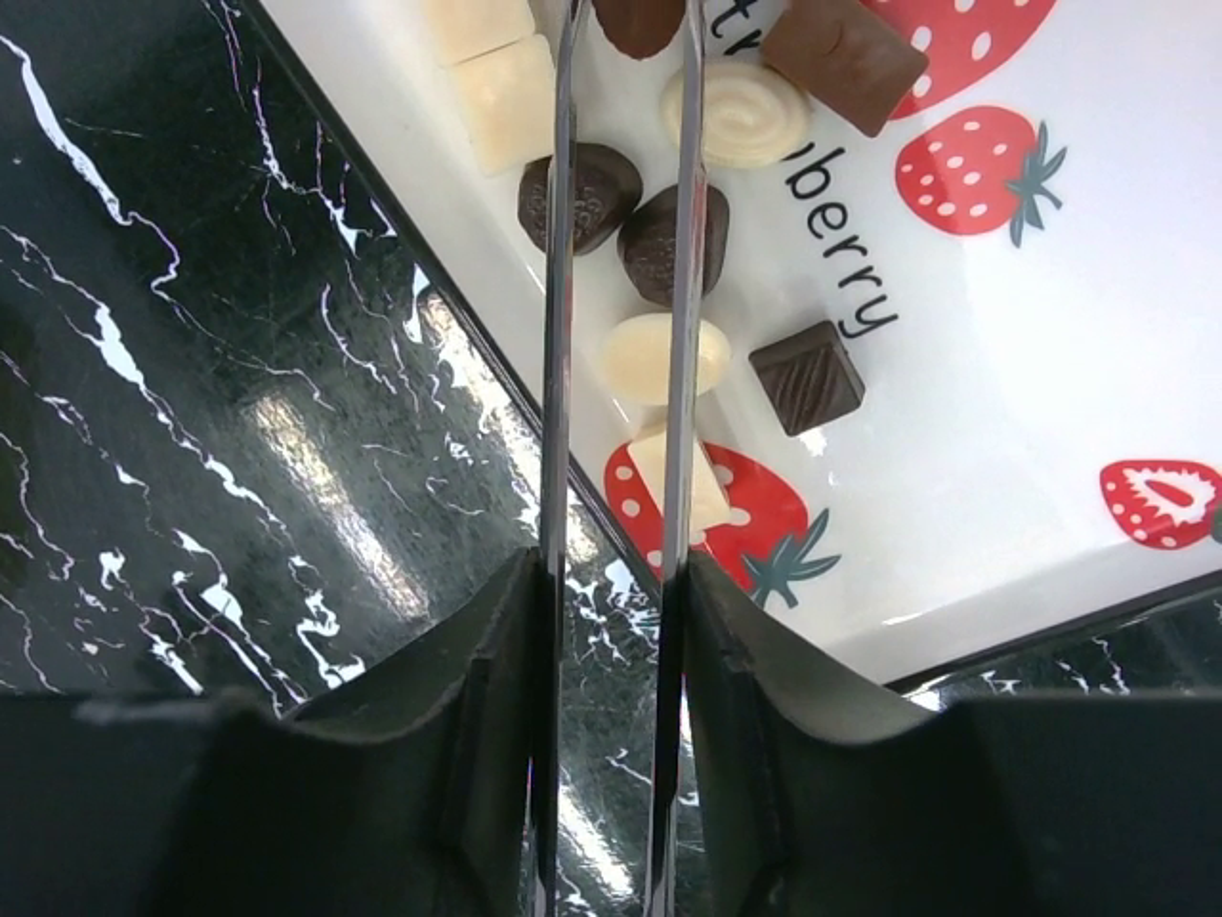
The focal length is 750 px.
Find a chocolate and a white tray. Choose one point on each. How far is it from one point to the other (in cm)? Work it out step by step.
Chocolate: at (812, 383), depth ≈ 21.4 cm
White tray: at (1037, 363), depth ≈ 21.7 cm
Offset in the image plane ≈ 6.7 cm
Depth offset = 21.7 − 21.4 = 0.3 cm
Straight-line distance = √(offset in the image plane² + depth offset²) = √(6.7² + 0.3²) = 6.7 cm
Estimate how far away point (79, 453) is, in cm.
28.1
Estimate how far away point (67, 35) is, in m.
0.212
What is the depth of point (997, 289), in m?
0.209
